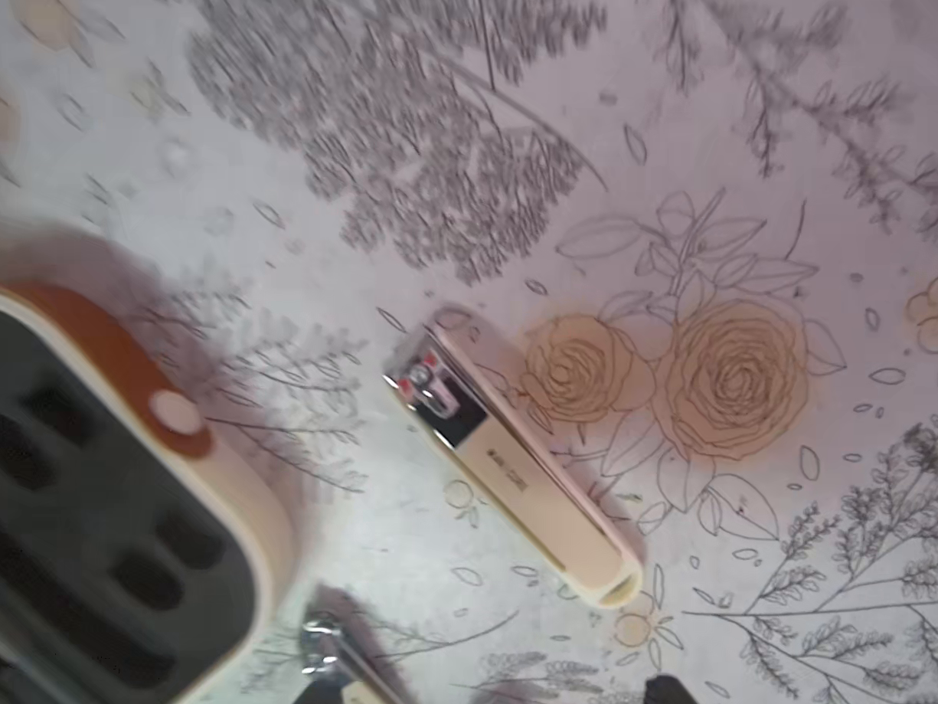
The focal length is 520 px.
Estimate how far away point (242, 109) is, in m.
0.119
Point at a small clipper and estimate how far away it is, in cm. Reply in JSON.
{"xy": [374, 687], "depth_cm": 15.0}
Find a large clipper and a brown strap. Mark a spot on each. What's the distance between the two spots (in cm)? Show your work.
Large clipper: pixel (518, 465), depth ≈ 12.6 cm
Brown strap: pixel (145, 367), depth ≈ 12.8 cm
Difference across the image ≈ 9.5 cm
Depth difference = 12.8 − 12.6 = 0.2 cm
Distance = √(difference across the image² + depth difference²) = √(9.5² + 0.2²) = 9.5 cm
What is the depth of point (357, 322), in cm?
13.1
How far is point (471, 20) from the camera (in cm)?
11.5
